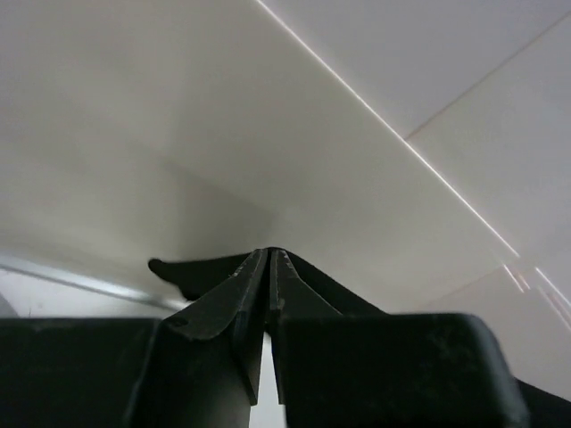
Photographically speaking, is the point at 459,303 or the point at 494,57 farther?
the point at 459,303

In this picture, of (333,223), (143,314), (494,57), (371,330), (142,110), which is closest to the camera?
(371,330)

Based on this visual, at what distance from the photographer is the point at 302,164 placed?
51.0 cm

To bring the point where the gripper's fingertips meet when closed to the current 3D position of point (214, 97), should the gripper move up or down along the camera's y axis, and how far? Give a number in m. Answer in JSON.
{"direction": "up", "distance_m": 0.161}

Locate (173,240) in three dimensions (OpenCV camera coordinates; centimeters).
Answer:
(-18.0, 3.6, 59.5)

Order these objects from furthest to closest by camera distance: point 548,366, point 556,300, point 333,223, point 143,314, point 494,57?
1. point 556,300
2. point 548,366
3. point 143,314
4. point 333,223
5. point 494,57

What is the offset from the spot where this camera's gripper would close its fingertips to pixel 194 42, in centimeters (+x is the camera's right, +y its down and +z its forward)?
(-8.4, -20.4, 21.6)

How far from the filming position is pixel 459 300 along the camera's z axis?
2.911 feet

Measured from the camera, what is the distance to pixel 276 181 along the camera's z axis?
1.726ft

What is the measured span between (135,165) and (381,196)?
1.273 feet

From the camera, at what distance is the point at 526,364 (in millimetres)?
746

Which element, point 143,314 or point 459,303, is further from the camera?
point 459,303

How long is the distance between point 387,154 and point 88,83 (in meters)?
0.404

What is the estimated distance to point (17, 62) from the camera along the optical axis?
354 mm

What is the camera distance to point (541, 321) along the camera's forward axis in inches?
29.75

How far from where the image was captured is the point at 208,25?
0.357 meters

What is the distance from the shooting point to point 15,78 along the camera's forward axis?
36.5 cm

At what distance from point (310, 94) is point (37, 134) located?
0.336 meters

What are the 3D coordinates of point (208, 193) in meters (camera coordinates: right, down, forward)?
(-0.106, -0.038, 0.526)

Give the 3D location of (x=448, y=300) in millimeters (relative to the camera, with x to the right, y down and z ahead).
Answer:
(444, 215, 905)

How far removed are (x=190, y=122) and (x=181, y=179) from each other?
0.096 meters

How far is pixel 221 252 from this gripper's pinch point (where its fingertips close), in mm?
504

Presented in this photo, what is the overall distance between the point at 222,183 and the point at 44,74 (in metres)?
0.245

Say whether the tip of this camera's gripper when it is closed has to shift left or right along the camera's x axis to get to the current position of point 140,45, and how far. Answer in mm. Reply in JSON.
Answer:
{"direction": "left", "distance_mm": 140}

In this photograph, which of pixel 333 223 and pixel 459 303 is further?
pixel 459 303

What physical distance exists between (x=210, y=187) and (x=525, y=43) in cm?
46.5

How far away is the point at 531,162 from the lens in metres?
0.597
